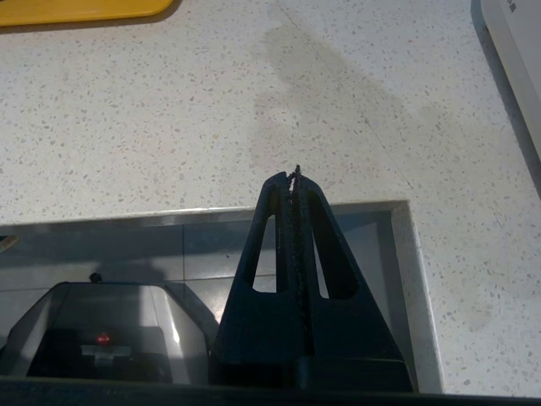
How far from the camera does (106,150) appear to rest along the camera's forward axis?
27.8 cm

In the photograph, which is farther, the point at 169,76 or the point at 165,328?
the point at 165,328

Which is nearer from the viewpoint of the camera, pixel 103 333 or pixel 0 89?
pixel 0 89

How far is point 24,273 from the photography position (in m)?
1.077

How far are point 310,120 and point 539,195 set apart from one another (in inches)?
7.51

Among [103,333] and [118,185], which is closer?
[118,185]

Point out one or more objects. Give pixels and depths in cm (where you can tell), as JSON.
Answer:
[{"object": "speckled desk", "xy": [118, 141], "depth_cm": 28.1}, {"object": "yellow tray", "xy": [33, 11]}]

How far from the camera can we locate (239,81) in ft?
0.972

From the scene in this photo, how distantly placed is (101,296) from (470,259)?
79.0 cm

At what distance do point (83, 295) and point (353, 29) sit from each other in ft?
2.639

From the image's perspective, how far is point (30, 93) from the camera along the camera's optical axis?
0.289 meters

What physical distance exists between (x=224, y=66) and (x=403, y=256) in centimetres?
21.0

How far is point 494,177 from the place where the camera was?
0.294m

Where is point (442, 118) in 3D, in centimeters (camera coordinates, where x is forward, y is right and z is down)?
(30.4, 14.2, -7.0)

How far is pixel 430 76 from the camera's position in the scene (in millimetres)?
314

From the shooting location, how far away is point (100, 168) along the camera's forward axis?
274 millimetres

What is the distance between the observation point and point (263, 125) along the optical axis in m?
0.289

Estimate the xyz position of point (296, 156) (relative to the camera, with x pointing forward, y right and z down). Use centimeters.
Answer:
(28.4, 2.0, -3.6)
